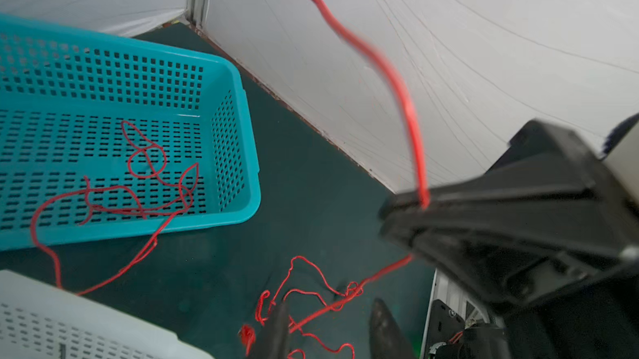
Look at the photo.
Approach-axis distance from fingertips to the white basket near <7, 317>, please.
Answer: Along the gripper's pointing direction, the white basket near <7, 317> lies ahead of the fingertips by 0.082 m.
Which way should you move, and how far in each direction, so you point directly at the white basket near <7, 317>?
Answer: Aligning the claw with the white basket near <7, 317> in the end effector's frame takes 0.259 m to the left and 0.117 m down.
